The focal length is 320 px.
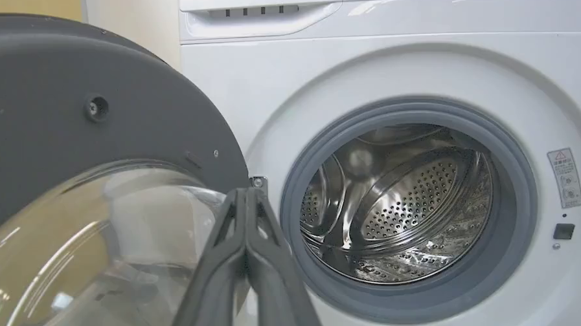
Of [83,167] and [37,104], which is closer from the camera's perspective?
[37,104]

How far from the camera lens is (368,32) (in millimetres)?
385

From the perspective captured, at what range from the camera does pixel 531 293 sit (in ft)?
1.53

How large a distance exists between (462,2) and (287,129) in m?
0.24

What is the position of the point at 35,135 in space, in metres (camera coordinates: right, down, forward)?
(-0.135, -0.015, 0.152)

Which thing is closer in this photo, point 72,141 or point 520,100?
point 72,141

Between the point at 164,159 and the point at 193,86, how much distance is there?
7.1 cm

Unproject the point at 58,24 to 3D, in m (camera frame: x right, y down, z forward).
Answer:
(-0.131, -0.079, 0.166)

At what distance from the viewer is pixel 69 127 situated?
0.17m

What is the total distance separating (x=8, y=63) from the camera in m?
0.14

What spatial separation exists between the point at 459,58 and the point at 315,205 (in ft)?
1.71

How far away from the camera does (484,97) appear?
0.41 m

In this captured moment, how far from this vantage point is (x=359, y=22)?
38.4 cm

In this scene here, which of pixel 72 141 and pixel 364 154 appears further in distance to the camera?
pixel 364 154

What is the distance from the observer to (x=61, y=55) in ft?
0.53

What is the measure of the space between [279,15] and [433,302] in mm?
457

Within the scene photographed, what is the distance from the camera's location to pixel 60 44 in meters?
0.16

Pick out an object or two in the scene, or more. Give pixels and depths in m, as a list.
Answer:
- door (3,97): 0.136 m
